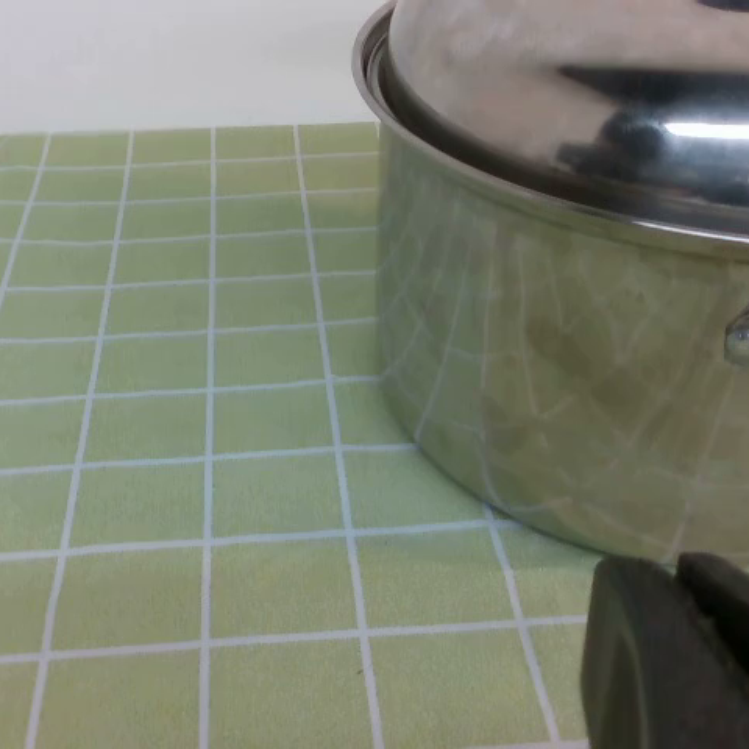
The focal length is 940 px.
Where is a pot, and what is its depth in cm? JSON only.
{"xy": [587, 326], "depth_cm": 24.8}
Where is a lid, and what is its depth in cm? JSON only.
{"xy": [638, 108], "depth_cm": 22.8}
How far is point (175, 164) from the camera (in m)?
0.517
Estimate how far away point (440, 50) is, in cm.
26.8
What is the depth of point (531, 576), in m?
0.293
